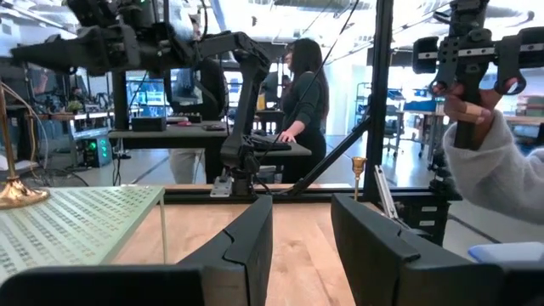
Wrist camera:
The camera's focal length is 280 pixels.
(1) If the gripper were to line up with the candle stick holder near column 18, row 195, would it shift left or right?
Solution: left
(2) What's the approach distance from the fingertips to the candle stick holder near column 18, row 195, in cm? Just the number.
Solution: 20.1
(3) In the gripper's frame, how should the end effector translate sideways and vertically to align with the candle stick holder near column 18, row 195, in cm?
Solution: 32.7 left and 10.6 down
